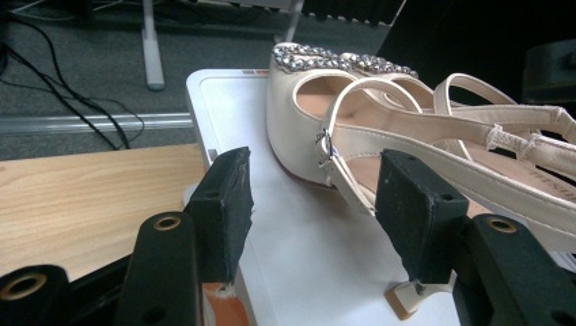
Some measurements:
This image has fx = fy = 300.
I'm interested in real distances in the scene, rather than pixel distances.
Question: How far from the point at (102,90) is the point at (82,114)? Roughly is fine. Spell it out.
Answer: One hundred sixty-two millimetres.

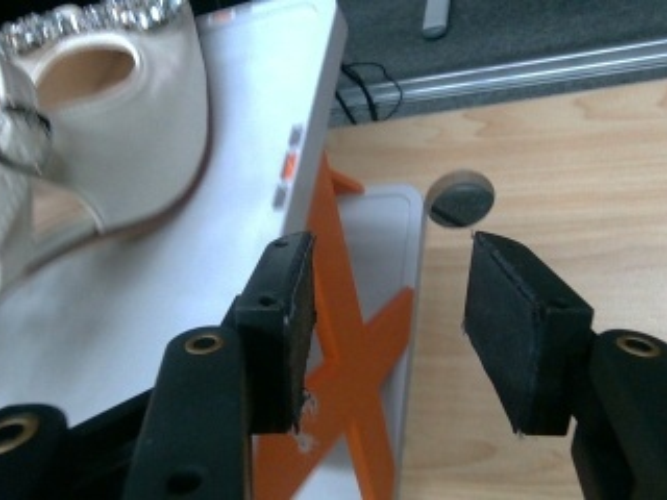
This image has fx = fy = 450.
Question: How far from the point at (411,128) is the point at (505,240)? Roughly is fine. Spell it out.
Answer: Two hundred ninety-six millimetres.

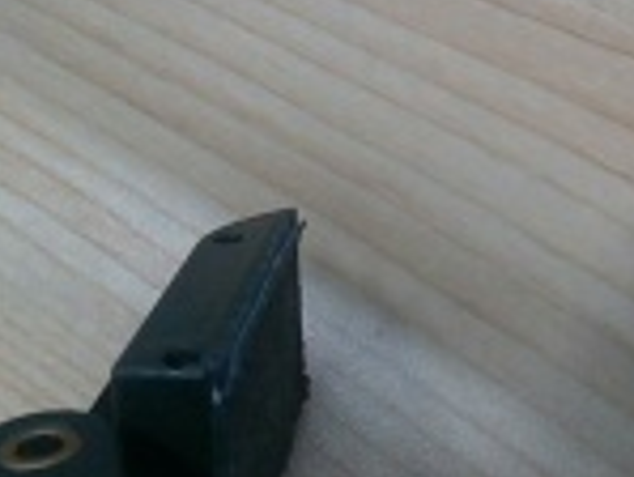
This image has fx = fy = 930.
Question: How far from the point at (436,253) is the point at (393,206)? Roughly is fine. Spell it out.
Answer: Nine millimetres.

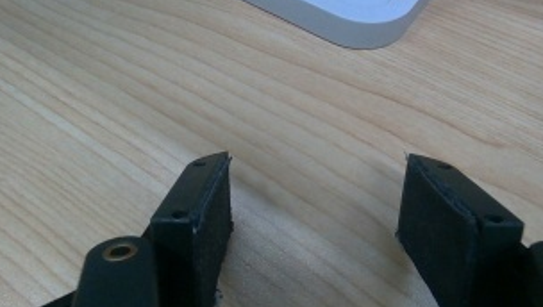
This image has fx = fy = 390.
Question: How far from the point at (127,257) is the point at (147,254)? Roughly is fine. Spell it out.
Answer: Three millimetres.

